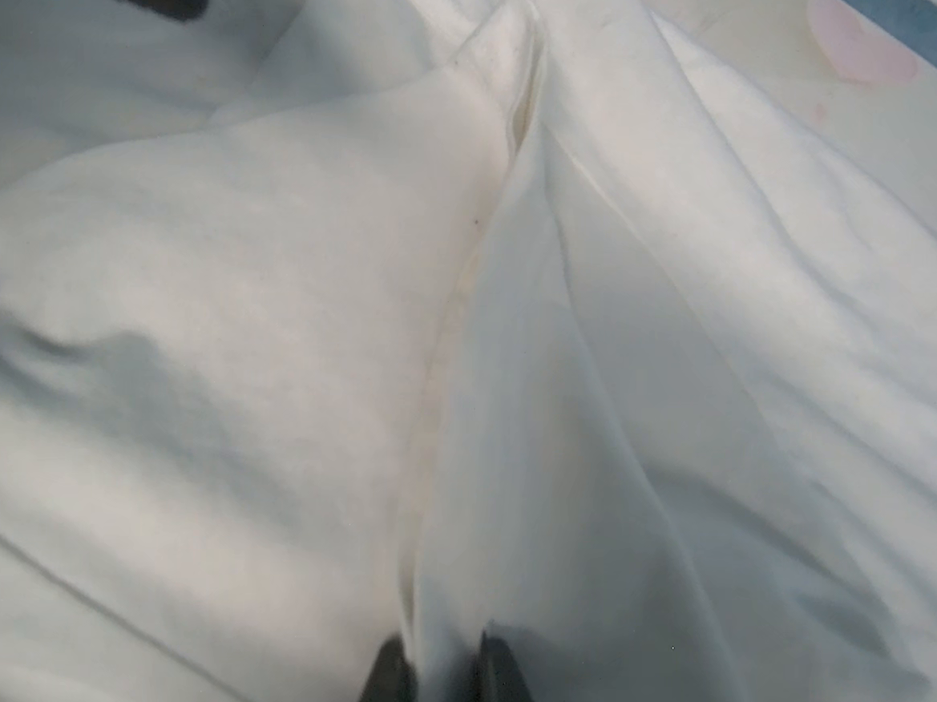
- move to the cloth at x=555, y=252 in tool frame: Right: 0.03 metres, up: 0.05 metres, forward: 0.08 metres
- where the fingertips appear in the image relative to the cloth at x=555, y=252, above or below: Below
